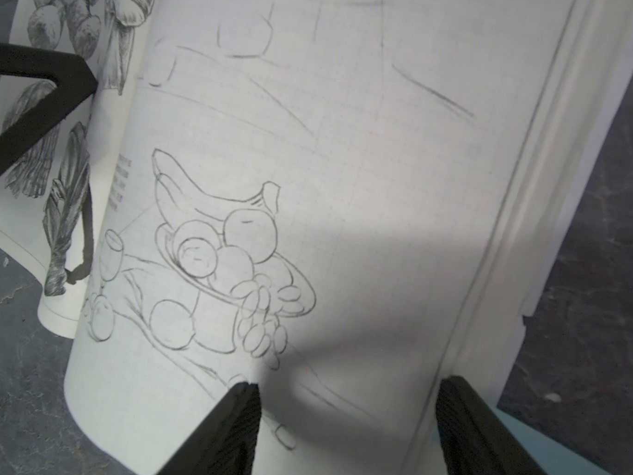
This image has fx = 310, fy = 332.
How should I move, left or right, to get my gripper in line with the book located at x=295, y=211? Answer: left
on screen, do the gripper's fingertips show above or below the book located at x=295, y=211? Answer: below
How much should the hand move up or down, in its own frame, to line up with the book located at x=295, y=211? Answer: 0.049 m up
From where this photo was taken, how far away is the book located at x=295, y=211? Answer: 0.097 m
